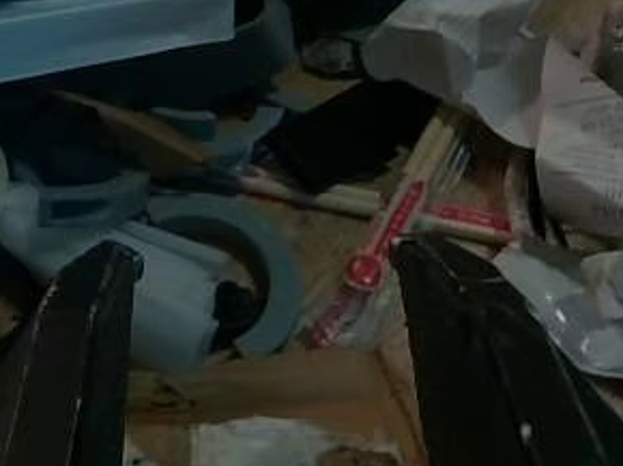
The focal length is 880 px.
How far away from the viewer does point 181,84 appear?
0.30 meters

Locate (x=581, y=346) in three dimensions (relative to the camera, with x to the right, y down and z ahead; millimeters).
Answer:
(75, 32, 269)

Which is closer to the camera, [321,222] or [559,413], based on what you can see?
[559,413]

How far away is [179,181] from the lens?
29.0 centimetres

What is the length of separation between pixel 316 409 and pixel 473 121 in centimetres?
13.8

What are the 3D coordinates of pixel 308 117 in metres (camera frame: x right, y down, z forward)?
(-0.001, -0.041, 0.312)

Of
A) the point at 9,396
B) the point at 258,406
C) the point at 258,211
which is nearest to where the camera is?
the point at 9,396

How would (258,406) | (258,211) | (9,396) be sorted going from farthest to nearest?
(258,211)
(258,406)
(9,396)

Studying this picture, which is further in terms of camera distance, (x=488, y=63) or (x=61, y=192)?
(x=488, y=63)

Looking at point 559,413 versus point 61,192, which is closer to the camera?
point 559,413

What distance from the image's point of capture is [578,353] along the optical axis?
0.882 feet

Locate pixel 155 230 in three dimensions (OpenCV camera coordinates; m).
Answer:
(-0.048, 0.000, 0.266)

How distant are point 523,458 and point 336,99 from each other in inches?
9.90

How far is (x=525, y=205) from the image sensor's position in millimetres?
302

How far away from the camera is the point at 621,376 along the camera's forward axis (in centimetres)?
26.8

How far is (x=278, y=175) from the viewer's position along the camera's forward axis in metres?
0.30

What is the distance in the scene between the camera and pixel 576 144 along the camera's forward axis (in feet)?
0.95

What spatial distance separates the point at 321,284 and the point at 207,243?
0.124 feet

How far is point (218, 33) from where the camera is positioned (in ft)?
0.94

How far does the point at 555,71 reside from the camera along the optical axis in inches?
12.12

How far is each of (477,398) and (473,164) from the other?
233 mm

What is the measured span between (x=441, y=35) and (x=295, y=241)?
0.09m

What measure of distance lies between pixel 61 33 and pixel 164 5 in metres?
0.04
